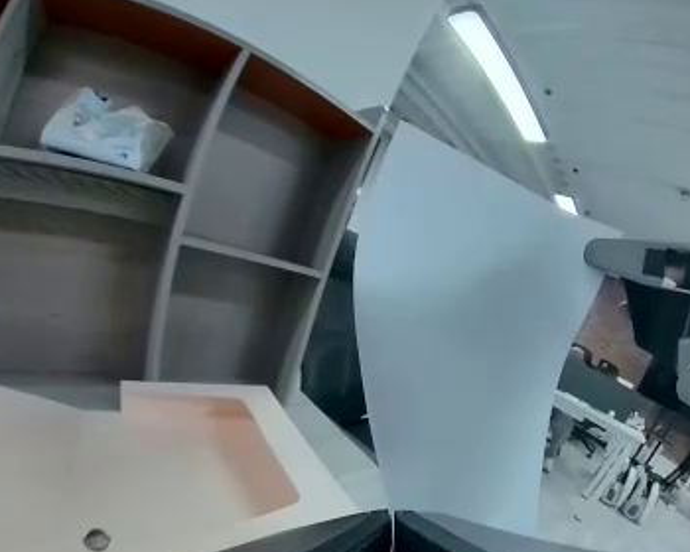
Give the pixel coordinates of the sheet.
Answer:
(472,347)

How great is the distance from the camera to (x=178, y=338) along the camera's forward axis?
555 mm

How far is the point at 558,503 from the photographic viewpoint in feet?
4.554

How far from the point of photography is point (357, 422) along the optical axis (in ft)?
3.822

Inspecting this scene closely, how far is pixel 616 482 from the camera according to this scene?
1462 millimetres

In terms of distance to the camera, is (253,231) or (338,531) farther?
(253,231)

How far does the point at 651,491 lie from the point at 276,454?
3.050 m

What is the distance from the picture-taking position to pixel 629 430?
125.2 cm

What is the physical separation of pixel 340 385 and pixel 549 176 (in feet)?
10.502

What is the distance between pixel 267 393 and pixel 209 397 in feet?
0.342

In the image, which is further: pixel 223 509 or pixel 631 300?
pixel 223 509

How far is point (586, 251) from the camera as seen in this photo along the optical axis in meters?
0.205

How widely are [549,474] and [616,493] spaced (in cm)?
64.5

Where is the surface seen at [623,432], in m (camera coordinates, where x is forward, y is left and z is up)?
(1.249, -1.824, -0.901)

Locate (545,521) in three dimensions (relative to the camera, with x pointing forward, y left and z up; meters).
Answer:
(1.189, -1.270, -1.494)

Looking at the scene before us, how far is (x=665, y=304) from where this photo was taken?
6.05 inches

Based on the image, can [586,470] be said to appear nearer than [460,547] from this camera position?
No

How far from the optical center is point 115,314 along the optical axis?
0.476m
